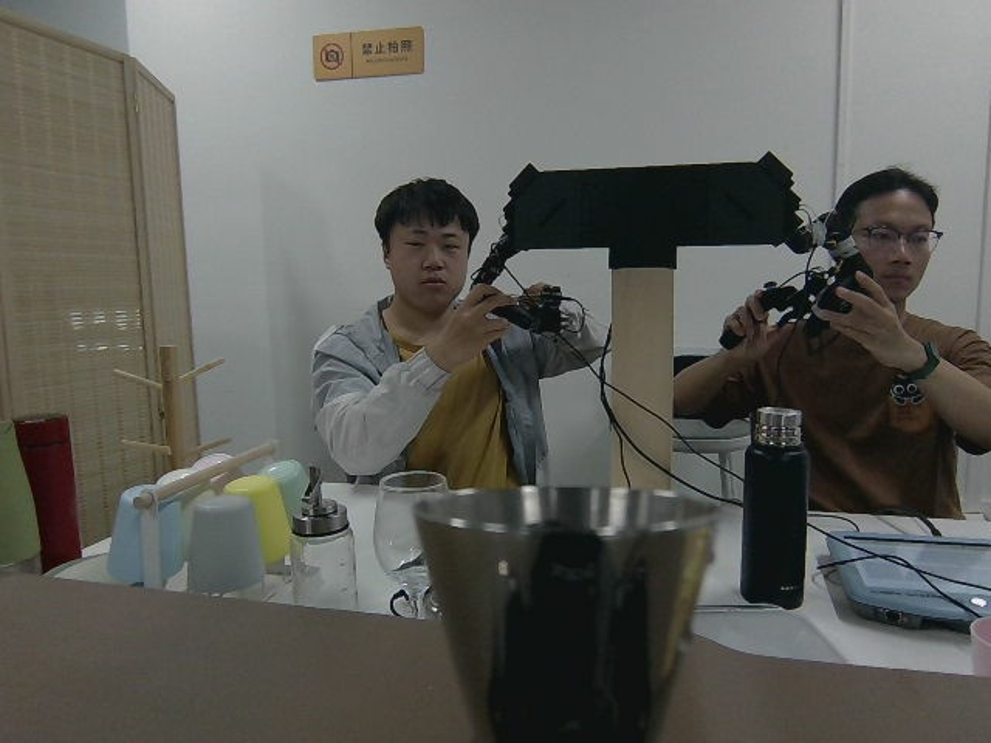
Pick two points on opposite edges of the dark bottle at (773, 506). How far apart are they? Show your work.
True span ≈ 6.7 cm
Endpoints: (743, 506), (806, 508)
Span in pixels = √((806 - 743)² + (508 - 506)²) = 63 px
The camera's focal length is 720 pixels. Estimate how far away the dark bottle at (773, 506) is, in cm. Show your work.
Distance from the camera = focal length × true span / span in pixels = 720 × 6.7 / 63 = 76.6 cm
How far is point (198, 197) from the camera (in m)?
2.648
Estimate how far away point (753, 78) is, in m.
2.214
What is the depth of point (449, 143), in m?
2.438
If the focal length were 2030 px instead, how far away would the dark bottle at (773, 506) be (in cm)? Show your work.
Distance from the camera = focal length × true span / span in pixels = 2030 × 6.7 / 63 = 215.9 cm
